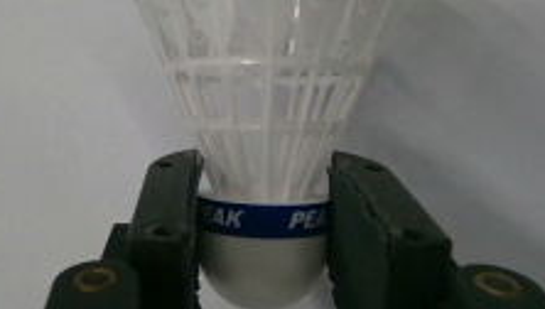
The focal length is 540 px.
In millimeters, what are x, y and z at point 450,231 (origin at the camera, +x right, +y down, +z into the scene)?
(41, 18, 129)

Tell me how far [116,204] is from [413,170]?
82 mm

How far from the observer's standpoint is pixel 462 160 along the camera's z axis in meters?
0.13

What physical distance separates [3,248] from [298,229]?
4.56 inches

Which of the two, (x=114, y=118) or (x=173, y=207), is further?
(x=114, y=118)

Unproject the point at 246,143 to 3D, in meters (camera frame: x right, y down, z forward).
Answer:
(-0.004, -0.002, 0.077)

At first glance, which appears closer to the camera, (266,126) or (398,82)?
(266,126)

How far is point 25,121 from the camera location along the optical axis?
0.17 meters

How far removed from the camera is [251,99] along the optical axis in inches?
2.90

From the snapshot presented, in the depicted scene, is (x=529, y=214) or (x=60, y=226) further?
(x=60, y=226)

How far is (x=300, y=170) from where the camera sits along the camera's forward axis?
7.9 cm

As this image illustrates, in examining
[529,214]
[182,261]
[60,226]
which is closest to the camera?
[182,261]

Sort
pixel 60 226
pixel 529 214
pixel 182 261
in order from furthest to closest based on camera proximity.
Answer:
pixel 60 226 > pixel 529 214 > pixel 182 261

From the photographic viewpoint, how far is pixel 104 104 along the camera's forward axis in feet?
0.53

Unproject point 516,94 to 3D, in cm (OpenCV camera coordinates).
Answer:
(5.7, -1.4, 13.2)

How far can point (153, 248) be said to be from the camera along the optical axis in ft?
0.23

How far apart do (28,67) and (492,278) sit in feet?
0.51

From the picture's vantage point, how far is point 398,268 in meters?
0.07

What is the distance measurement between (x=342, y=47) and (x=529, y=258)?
77mm

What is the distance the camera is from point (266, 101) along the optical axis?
0.07 metres

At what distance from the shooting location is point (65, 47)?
169 mm
